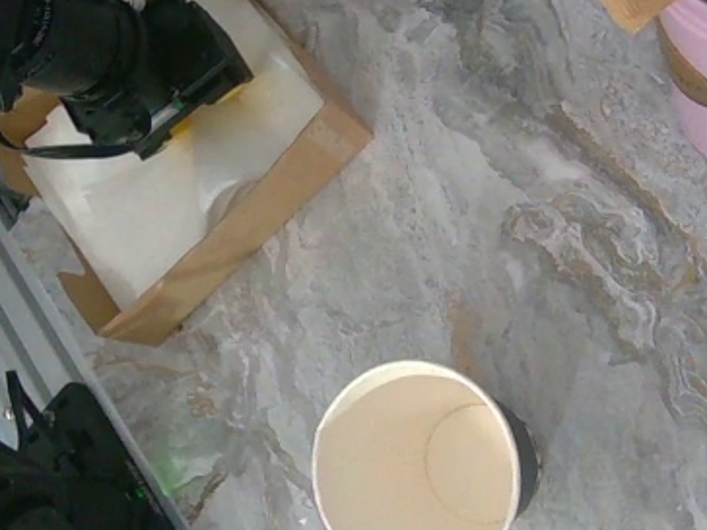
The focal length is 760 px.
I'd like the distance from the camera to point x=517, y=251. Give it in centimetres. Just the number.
41.7

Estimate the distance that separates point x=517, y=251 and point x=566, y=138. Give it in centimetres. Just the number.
6.8

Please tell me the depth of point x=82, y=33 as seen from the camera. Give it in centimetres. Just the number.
34.4

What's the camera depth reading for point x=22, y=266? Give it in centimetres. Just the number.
58.6

